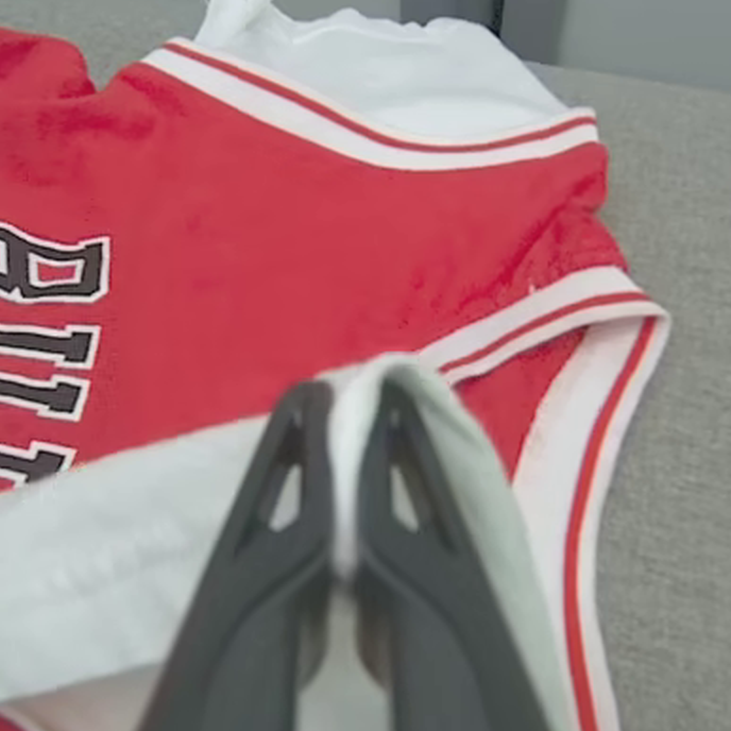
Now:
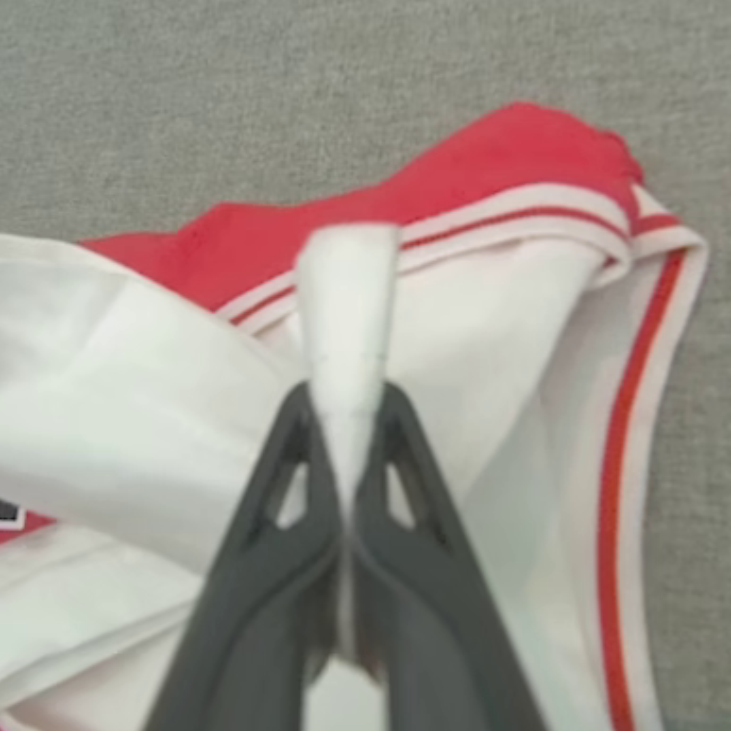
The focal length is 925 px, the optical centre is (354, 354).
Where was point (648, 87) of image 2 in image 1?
[609, 622]
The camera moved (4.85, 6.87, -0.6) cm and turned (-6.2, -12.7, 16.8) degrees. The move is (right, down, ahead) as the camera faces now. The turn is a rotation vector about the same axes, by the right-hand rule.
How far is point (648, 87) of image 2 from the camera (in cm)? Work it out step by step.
Match in image 1: (609, 622)
Lens distortion: small
With the camera's turn undone = (609, 622) rotated by (6.2, 12.7, -16.8) degrees = (897, 416)
Parallax in y = 416 − 87 = 329 px
Pixels from centre = 416 − 354 = 62 px
Depth = (focal length × move down − pixels from centre × move ahead) ÷ parallax = (925 × 6.87 − 62 × (-0.6)) ÷ 329 = (6354.75 − (-37.2)) ÷ 329 = 6391.95 ÷ 329 = 19.4 cm
